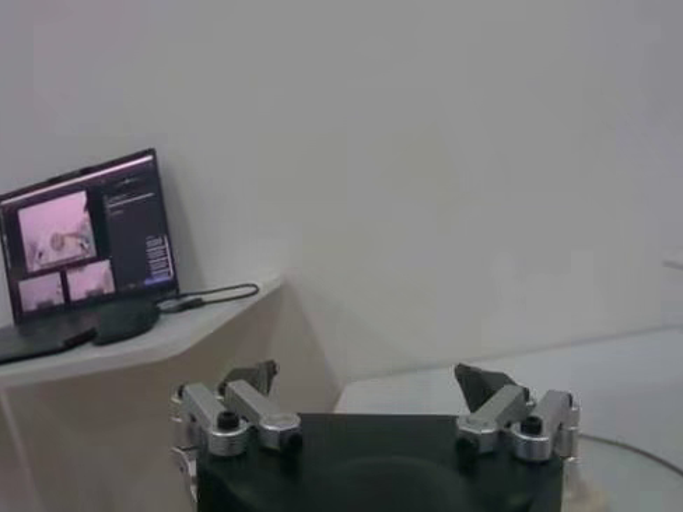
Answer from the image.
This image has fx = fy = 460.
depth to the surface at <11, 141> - 86.2 cm
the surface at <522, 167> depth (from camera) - 67.1 cm
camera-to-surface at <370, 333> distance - 76.5 cm
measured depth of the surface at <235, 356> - 82.8 cm
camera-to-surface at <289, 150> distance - 74.8 cm
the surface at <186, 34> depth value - 75.5 cm
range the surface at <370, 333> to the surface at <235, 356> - 25.1 cm
